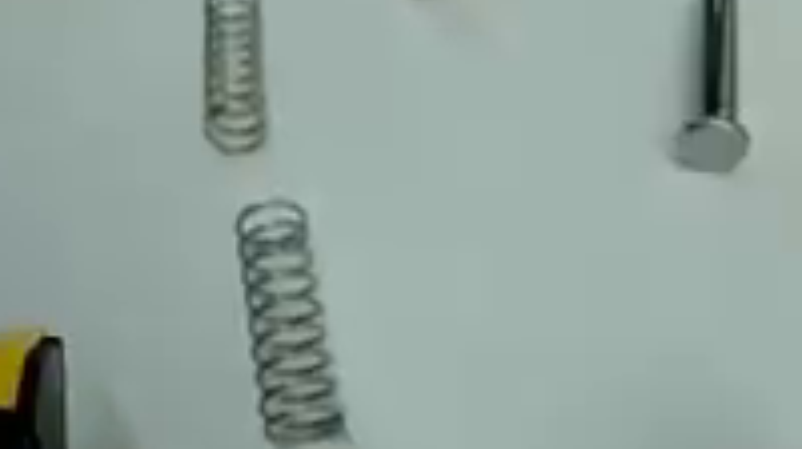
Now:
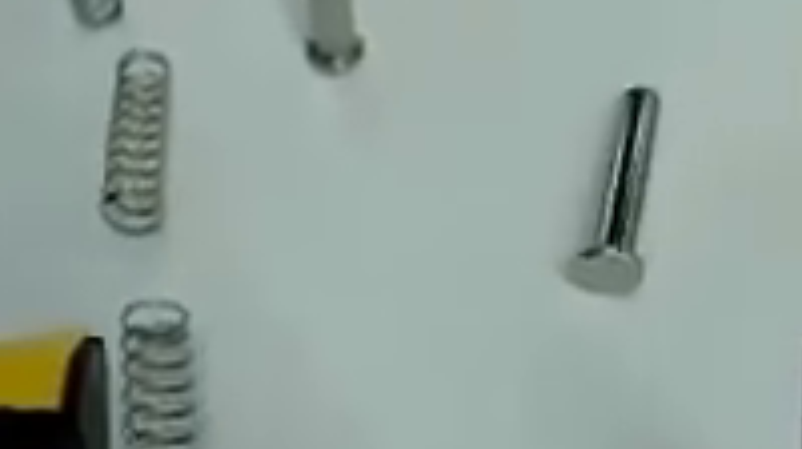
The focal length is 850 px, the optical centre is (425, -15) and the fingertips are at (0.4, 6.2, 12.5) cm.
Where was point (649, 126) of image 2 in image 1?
[732, 17]
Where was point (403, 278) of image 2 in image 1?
[511, 170]
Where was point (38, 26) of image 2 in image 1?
out of view
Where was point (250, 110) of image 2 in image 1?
[341, 30]
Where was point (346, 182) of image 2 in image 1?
[444, 88]
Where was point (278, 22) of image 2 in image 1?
out of view
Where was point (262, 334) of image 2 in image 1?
[374, 239]
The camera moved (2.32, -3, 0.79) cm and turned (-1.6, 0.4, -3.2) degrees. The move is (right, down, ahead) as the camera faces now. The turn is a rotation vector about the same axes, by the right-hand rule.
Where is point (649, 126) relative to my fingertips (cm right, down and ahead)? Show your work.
Match in image 1: (732, 17)
Lens distortion: small
Without the rotation = (732, 17) rotated by (1.6, -0.4, 3.2) degrees = (723, 10)
Parallax in y = 10 - 126 = -116 px
Pixels from centre = 10 - (-15) = 25 px
Depth = (focal length · move down - pixels from centre · move ahead) / parallax = (850 · (-3) - 25 · 0.79) / (-116) = (-2550 - 19.75) / (-116) = -2569.75 / (-116) = 22.2 cm
Right of the camera ≈ 6.0 cm
Down from the camera ≈ 3.8 cm
From the fingertips = (right, down, depth) - fingertips = (6.0, 3.8, 22.2) - (0.4, 6.2, 12.5) = (5.6, -2.4, 9.7) cm
Between the fingers? no
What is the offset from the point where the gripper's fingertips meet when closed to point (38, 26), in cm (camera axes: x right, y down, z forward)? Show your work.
Match in image 1: out of view, so can't triangulate
Estimated depth ≈ 25.9 cm
Right of the camera ≈ -12.7 cm
Down from the camera ≈ 1.3 cm
From the fingertips = (right, down, depth) - fingertips = (-12.7, 1.3, 25.9) - (0.4, 6.2, 12.5) = (-13.1, -4.9, 13.4) cm
Between the fingers? no
